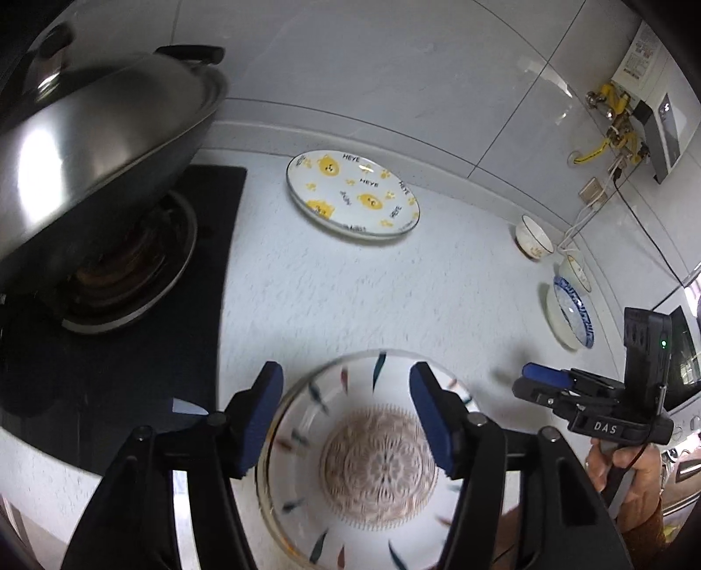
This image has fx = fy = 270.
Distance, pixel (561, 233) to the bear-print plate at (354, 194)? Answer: Approx. 791 mm
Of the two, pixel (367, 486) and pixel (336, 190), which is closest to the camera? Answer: Pixel (367, 486)
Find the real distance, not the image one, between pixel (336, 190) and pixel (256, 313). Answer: Approx. 230 mm
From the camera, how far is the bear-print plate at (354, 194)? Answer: Approx. 382 mm
